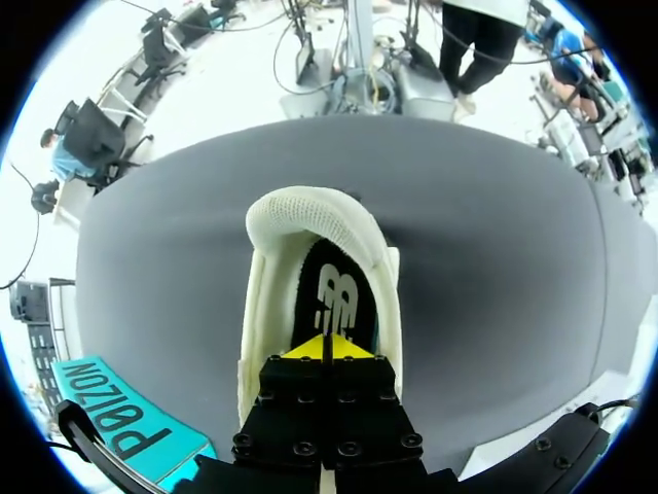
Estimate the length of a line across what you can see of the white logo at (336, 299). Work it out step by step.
Physical size ≈ 2.4 cm
Opposite edges: (318, 298), (357, 302)
Size in pixels = √((357 − 318)² + (302 − 298)²) = 39 px
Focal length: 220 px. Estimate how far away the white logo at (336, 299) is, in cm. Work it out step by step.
Depth = focal length × physical size / size in pixels = 220 × 2.4 / 39 = 13.5 cm
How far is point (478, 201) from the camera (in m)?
0.17
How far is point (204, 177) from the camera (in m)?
0.21
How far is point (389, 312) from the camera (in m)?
0.10
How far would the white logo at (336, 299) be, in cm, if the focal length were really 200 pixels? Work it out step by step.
Depth = focal length × physical size / size in pixels = 200 × 2.4 / 39 = 12.3 cm
